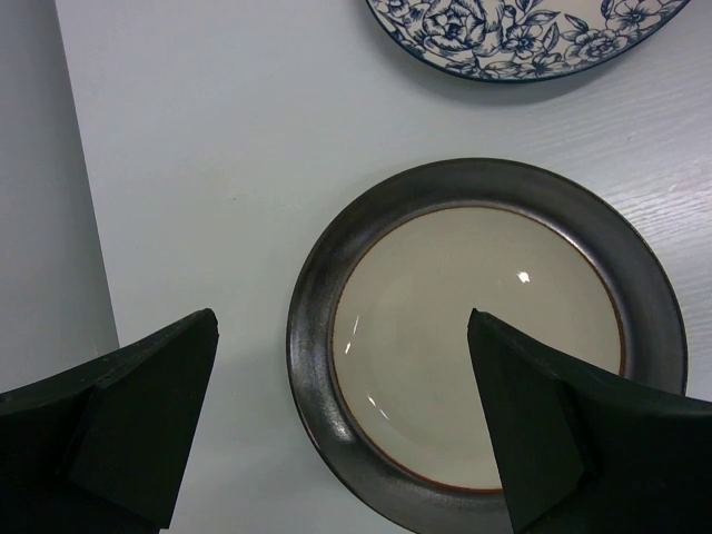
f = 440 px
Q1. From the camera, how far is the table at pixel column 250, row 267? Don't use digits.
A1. thirty-two centimetres

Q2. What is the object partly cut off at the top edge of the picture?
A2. A plate with a floral pattern

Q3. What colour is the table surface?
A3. The table surface is white.

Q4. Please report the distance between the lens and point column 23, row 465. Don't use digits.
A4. six centimetres

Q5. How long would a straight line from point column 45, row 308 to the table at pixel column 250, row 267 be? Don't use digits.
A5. twenty-one centimetres

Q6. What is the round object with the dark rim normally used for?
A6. Serving or eating food

